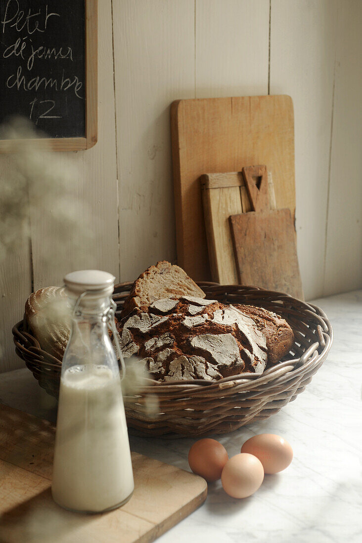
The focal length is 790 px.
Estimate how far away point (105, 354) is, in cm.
82.6
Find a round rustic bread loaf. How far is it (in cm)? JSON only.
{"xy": [193, 339], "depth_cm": 99.2}
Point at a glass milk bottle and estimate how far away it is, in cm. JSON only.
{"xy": [91, 405], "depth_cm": 81.9}
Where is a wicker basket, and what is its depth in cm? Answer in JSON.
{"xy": [221, 394], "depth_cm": 91.0}
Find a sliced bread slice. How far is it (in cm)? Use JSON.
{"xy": [160, 286], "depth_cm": 119.5}
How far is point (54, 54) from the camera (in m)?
1.160
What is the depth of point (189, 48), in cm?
135.8
